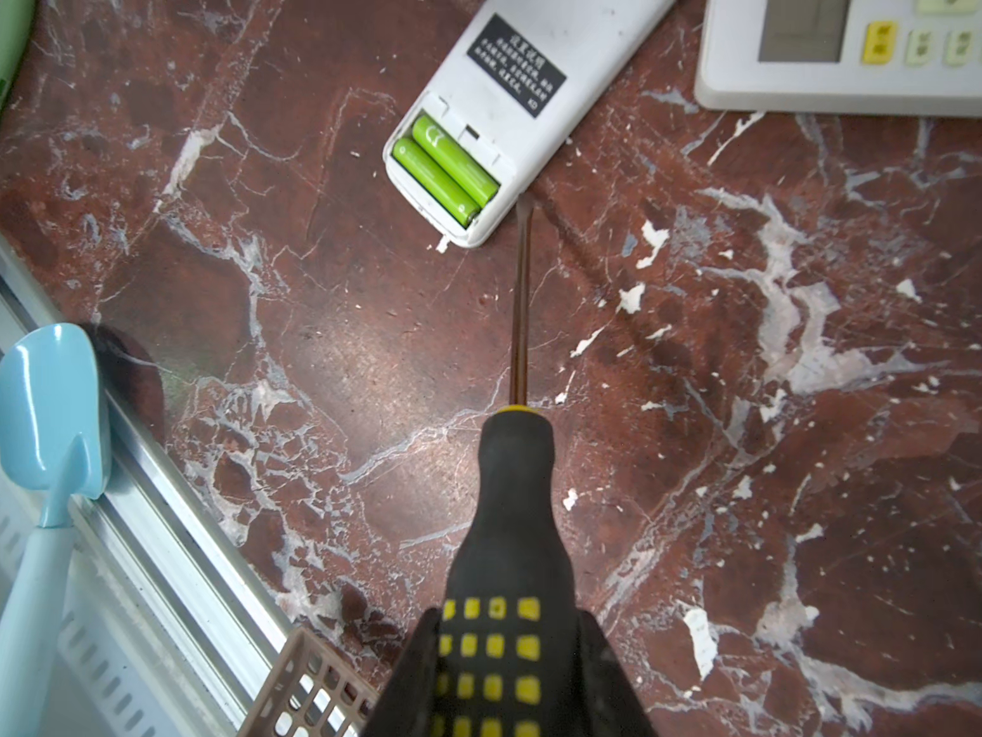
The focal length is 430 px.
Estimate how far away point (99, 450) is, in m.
0.218
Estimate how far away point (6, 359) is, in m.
0.226
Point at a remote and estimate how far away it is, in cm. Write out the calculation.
Position in the image: (573, 40)
Edges: (459, 38), (573, 129)
Apparent size = √((573 − 459)² + (129 − 38)²) = 146 px
Real size ≈ 5.5 cm
Depth = focal length × real size / apparent size = 430 × 5.5 / 146 = 16.2 cm
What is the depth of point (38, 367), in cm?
22.5
